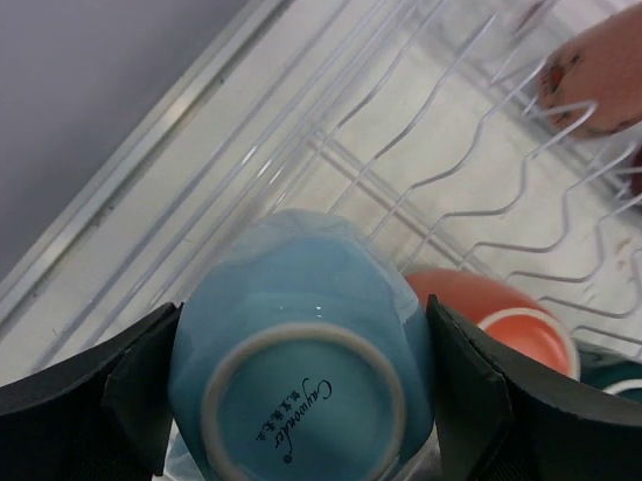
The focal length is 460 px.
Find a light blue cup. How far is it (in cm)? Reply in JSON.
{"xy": [301, 387], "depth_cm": 9.9}
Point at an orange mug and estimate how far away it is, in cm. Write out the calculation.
Location: (633, 63)
Edges: (609, 17), (640, 119)
Apparent span = sqrt((640 - 609)**2 + (119 - 17)**2) = 107 px
Physical span ~ 6.0 cm
Depth = focal length * physical span / apparent span = 460 * 6.0 / 107 = 25.8 cm
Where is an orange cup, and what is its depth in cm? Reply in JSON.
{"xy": [499, 308], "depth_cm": 19.8}
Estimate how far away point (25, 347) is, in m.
0.29
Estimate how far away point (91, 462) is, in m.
0.08
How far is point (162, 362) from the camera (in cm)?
11.4
